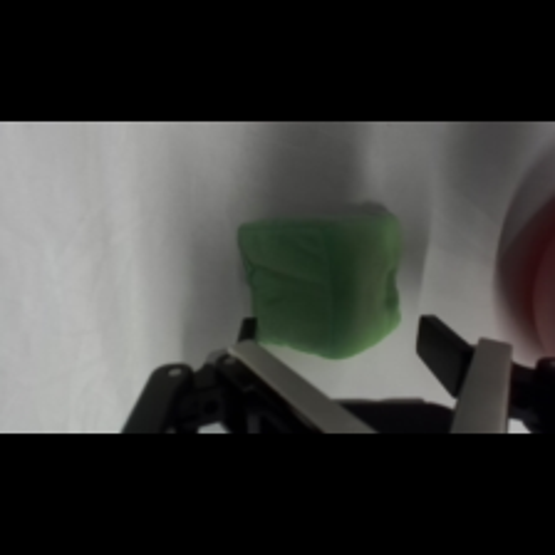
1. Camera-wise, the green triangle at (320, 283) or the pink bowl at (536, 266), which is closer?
The green triangle
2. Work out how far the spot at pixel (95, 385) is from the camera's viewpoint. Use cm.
21.2 cm
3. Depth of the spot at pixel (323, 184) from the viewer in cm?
18.4 cm
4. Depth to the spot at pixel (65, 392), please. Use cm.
21.2 cm
